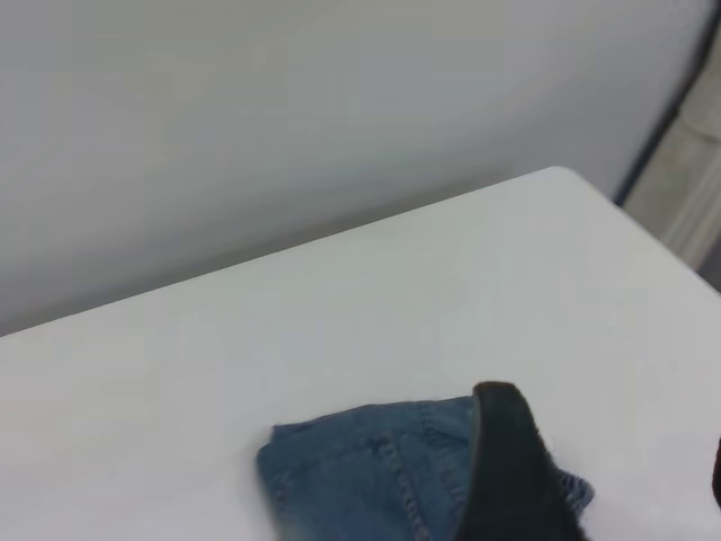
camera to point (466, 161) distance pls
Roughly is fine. ~110 cm
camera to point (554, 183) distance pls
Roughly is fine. ~103 cm
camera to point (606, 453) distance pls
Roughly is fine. ~71 cm
